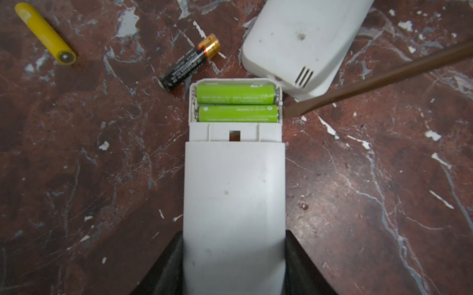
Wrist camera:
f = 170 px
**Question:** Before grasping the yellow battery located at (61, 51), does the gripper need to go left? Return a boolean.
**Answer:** True

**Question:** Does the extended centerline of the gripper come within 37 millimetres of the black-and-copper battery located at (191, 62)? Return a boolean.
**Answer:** False

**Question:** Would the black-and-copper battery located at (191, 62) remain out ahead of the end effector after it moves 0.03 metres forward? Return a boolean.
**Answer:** True

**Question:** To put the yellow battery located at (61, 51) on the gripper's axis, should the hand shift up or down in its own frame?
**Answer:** Go up.

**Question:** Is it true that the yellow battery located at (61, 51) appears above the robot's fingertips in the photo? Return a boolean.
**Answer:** True.

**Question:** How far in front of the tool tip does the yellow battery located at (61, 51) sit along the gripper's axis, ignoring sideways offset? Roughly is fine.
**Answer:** That'd be 6 centimetres.

